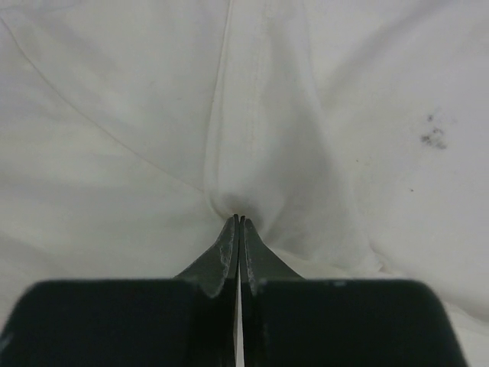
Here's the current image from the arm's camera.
Q: How far does the hand have to reach forward to get level with the cloth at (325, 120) in centimetres? Round it. Digits only.
A: 5
Q: how much left or right till im lined up with the cloth
[centimetres] Round it. Digits only. Positive means left.
A: -5
